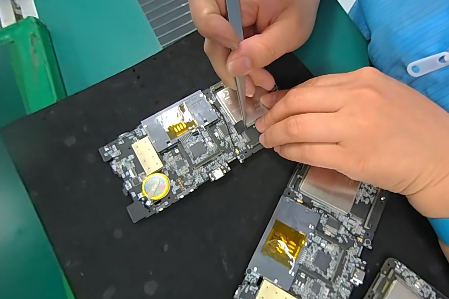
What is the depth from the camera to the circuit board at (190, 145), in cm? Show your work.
Edges: (122, 186), (264, 108)
Physical span across the view ≈ 13.5 cm
Span in the image = √((264 − 122)² + (186 − 108)²) = 162 px
Focal length ≈ 250 px
Distance from the camera = focal length × physical span / span in the image = 250 × 13.5 / 162 = 20.8 cm
